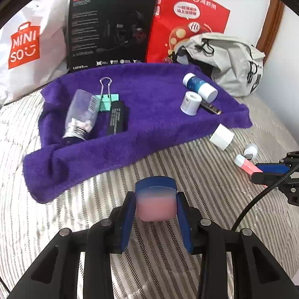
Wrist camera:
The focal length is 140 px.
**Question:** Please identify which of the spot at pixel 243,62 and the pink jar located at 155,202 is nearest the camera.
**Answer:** The pink jar located at 155,202, I think.

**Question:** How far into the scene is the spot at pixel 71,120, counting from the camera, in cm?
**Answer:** Close to 14.6 centimetres.

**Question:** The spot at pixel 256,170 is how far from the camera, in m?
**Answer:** Looks like 0.159 metres.

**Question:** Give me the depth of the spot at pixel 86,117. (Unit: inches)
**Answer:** The spot at pixel 86,117 sits about 6.3 inches away.

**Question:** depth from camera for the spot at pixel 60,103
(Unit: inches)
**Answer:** The camera is 6.8 inches from the spot at pixel 60,103.

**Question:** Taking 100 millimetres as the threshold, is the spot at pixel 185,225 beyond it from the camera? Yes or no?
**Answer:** no

